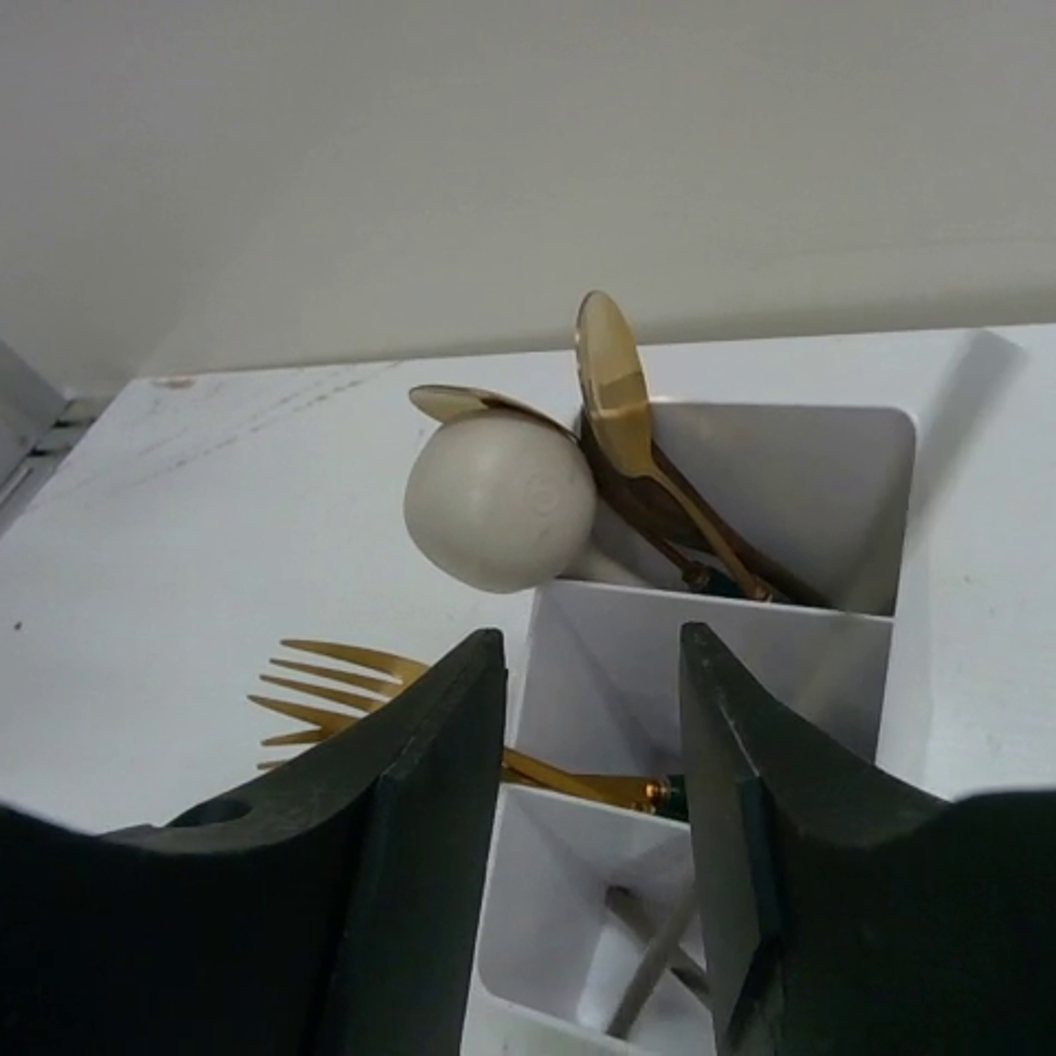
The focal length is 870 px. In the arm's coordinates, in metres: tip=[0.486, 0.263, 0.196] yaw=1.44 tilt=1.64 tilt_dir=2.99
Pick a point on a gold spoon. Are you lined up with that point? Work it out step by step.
Gold spoon: at (610, 368)
Spot straight below the gripper: (772, 959)
Gap right in the image ≈ 0.000 m
Gap up in the image ≈ 0.089 m
Image right, in the arm's axes = (cos(yaw), sin(yaw)) = (cos(1.44), sin(1.44)) = (0.130, 0.991)
Image up, in the arm's axes = (-sin(yaw), cos(yaw)) = (-0.991, 0.130)
Move = gap right · image right + gap up · image up = 0.000 · (0.130, 0.991) + 0.089 · (-0.991, 0.130) = (-0.088, 0.012) m
Goal = tip + move = (0.486, 0.263) + (-0.088, 0.012) = (0.398, 0.275) m
Distance to move = √((-0.088)² + 0.012²) = 0.089 m
Lined up (within 0.02 m)? 0.089 ≥ 0.02, so no
